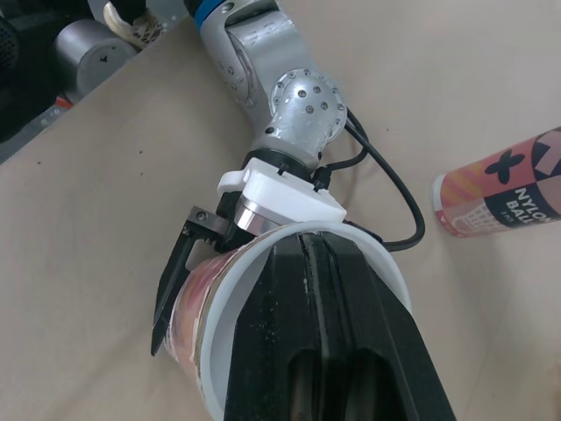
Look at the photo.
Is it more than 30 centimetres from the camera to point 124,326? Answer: No.
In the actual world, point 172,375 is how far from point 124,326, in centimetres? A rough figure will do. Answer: Best guess: 4 centimetres.
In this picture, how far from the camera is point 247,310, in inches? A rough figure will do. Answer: Approximately 3 inches.
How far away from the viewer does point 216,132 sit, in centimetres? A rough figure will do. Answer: That's 27 centimetres.
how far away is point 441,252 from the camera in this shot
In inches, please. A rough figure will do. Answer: 13 inches from the camera.
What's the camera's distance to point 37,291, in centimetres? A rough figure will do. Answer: I'd estimate 21 centimetres.
